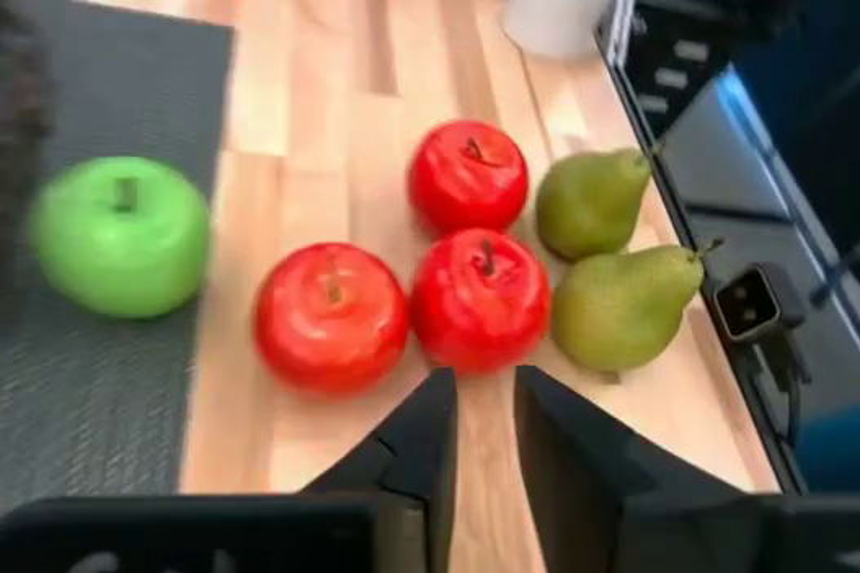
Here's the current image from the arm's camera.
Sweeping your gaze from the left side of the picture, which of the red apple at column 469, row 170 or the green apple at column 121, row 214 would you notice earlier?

the green apple

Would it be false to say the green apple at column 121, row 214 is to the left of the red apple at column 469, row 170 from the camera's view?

no

